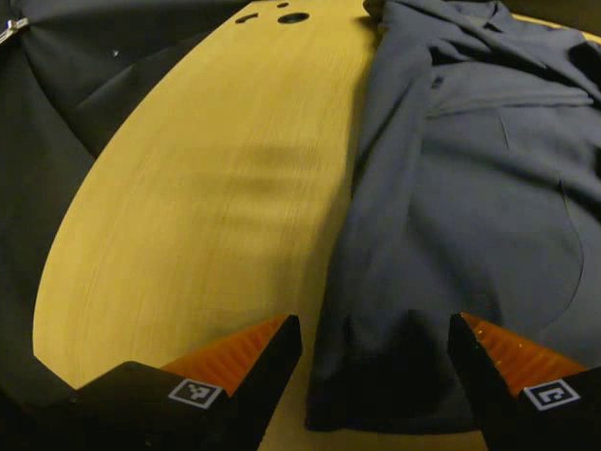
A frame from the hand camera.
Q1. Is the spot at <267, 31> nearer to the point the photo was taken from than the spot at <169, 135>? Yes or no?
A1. no

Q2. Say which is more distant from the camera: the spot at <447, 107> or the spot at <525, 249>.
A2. the spot at <447, 107>

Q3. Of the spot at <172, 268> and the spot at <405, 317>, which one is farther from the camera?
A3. the spot at <172, 268>

